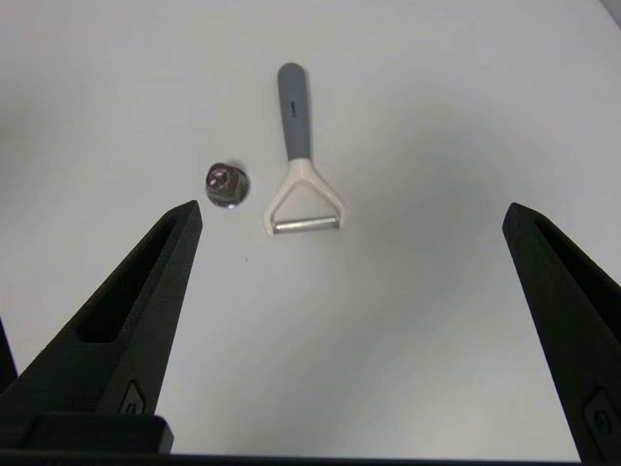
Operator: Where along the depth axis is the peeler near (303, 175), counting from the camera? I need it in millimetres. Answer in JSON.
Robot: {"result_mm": 388}
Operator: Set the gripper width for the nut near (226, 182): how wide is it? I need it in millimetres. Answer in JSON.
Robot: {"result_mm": 40}
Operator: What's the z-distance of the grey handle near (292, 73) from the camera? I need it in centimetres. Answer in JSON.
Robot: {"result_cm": 40.2}
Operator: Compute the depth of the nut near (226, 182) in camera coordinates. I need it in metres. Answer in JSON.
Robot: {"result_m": 0.367}
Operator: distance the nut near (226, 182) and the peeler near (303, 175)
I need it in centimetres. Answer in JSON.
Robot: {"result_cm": 7.1}
